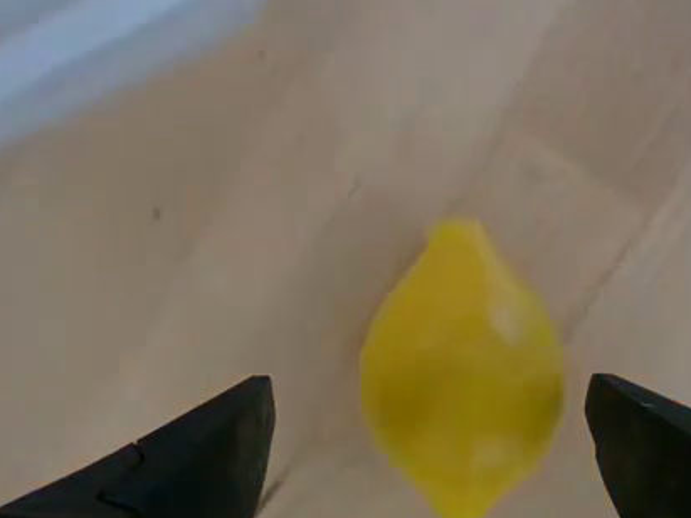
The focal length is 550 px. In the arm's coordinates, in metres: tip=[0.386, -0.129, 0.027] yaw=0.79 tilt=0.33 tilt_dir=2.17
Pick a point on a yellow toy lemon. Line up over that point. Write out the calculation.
Yellow toy lemon: pixel (459, 352)
Spot straight below the gripper: (412, 395)
Offset right in the image ≈ 0.010 m
Offset up in the image ≈ 0.010 m
Image right, in the arm's axes = (cos(yaw), sin(yaw)) = (cos(0.79), sin(0.79)) = (0.704, 0.710)
Image up, in the arm's axes = (-sin(yaw), cos(yaw)) = (-0.710, 0.704)
Move = offset right × image right + offset up × image up = 0.010 × (0.704, 0.710) + 0.010 × (-0.710, 0.704) = (0.000, 0.014) m
Target = tip + move = (0.386, -0.129) + (0.000, 0.014) = (0.386, -0.115) m
Distance to move = √(0.000² + 0.014²) = 0.014 m
Lined up to begin with (within 0.02 m)? 0.014 < 0.02, so yes
